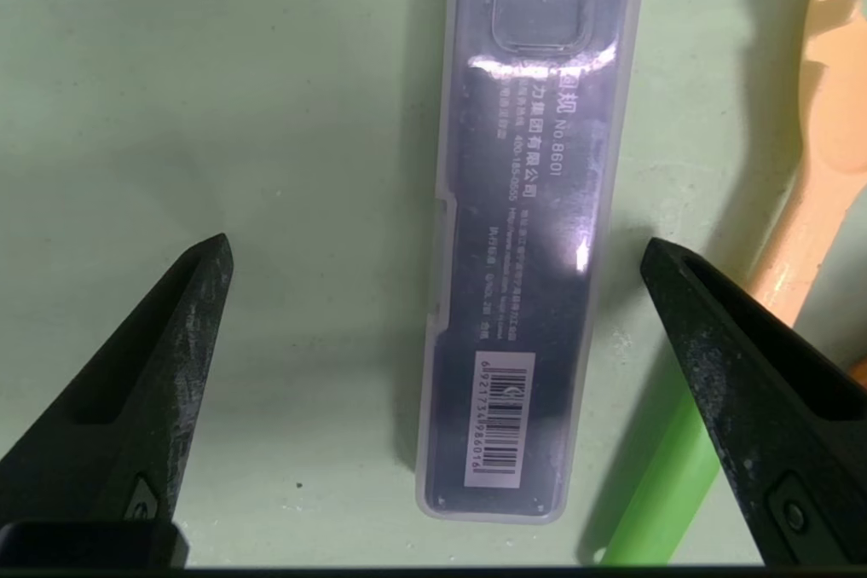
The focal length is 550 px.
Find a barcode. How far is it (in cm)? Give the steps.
Position in the image: (500, 420)
Opposite edges: (471, 417), (527, 422)
Apparent size = sqrt((527 - 471)**2 + (422 - 417)**2) = 56 px
True size ~ 1.3 cm
Depth = focal length * true size / apparent size = 550 * 1.3 / 56 = 12.8 cm
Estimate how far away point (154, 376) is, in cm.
8.0
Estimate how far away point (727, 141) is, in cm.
12.1
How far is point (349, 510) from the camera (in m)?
0.147
